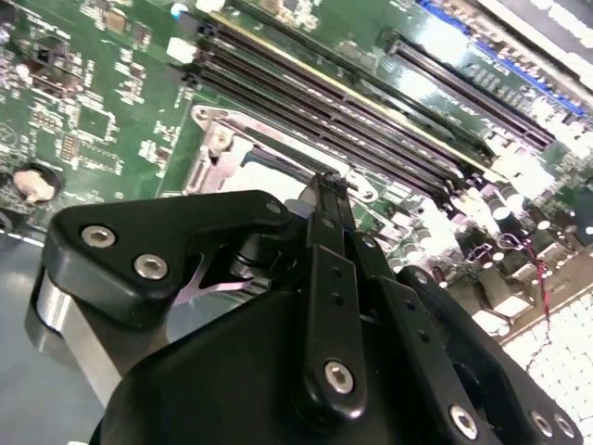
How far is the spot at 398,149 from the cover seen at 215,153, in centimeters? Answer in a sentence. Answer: distance from the spot at 398,149 to the cover seen at 215,153 is roughly 9.0 centimeters
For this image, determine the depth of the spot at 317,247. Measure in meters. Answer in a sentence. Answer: The z-distance from the camera to the spot at 317,247 is 0.099 meters.
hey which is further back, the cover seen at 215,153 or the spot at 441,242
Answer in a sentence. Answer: Between the cover seen at 215,153 and the spot at 441,242, the more distant from the lens is the spot at 441,242.
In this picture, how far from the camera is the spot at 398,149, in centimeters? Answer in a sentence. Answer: The spot at 398,149 lies at roughly 17.6 centimeters from the camera.
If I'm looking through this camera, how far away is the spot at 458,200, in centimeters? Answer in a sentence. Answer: The spot at 458,200 sits 18.1 centimeters from the camera.
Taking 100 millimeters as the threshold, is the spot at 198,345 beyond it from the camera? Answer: No.
